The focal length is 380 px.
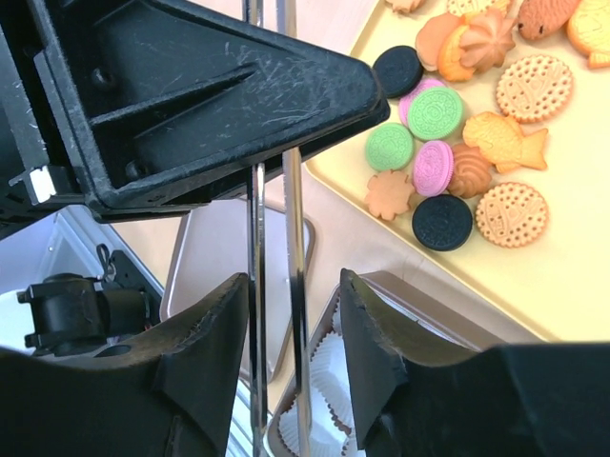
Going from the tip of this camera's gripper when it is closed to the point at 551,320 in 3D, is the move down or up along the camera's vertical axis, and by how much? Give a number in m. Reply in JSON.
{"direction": "down", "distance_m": 0.045}

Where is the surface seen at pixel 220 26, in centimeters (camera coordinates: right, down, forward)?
(-2.5, -6.0, 10.9)

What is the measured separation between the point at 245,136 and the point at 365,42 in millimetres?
299

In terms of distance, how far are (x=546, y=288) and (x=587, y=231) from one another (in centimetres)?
4.7

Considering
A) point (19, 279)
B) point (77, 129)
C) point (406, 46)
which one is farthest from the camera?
point (19, 279)

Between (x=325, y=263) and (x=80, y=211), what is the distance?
1.571 ft

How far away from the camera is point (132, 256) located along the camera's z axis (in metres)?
0.549

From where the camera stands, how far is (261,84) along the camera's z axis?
0.108 m

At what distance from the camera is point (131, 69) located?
117 millimetres

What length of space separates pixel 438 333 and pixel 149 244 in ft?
1.379

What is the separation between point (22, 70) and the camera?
0.361 ft

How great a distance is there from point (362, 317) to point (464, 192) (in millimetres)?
227

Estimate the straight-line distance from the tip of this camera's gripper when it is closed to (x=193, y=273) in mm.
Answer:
355

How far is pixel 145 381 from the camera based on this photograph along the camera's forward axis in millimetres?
50

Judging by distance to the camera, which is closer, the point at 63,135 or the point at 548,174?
the point at 63,135

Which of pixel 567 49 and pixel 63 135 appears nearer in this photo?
pixel 63 135

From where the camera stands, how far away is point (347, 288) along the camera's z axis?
0.123m

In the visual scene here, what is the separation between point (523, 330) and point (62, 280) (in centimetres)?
45.6

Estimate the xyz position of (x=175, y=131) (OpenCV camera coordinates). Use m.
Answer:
(-0.040, -0.030, 0.114)

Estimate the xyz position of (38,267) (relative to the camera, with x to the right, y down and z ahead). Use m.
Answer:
(-0.500, 0.067, 0.694)

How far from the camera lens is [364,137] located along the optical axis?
0.354 meters

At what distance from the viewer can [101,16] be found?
0.388 ft

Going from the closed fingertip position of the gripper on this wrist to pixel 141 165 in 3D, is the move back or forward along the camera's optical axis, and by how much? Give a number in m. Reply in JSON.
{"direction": "back", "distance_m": 0.034}

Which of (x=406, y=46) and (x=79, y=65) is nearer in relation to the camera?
(x=79, y=65)

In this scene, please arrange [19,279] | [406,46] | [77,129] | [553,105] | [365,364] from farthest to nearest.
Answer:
[19,279]
[406,46]
[553,105]
[77,129]
[365,364]

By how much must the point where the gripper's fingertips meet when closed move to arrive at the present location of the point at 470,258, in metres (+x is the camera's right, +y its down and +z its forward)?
(0.136, 0.002, 0.149)

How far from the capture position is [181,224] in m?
0.484
